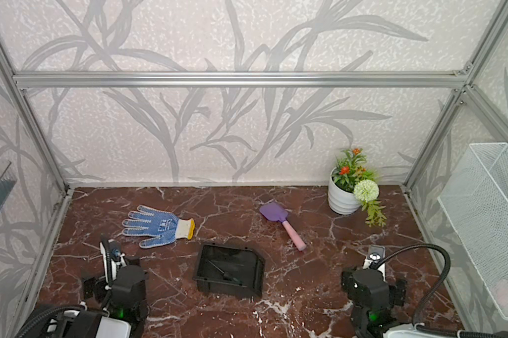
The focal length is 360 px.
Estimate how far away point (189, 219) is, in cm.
113.8
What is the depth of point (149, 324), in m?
0.93
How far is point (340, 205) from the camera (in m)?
1.11
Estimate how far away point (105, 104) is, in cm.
104.0
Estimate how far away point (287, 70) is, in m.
0.97
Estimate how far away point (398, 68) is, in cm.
97.3
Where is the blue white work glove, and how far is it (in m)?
(160, 228), 1.117 m
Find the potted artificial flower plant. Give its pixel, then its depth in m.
(355, 186), 1.036 m
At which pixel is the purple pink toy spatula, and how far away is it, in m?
(271, 210), 1.169 m
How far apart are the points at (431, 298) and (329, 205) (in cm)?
38.9
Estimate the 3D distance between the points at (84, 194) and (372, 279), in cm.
92.4
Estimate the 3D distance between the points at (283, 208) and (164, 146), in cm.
43.0
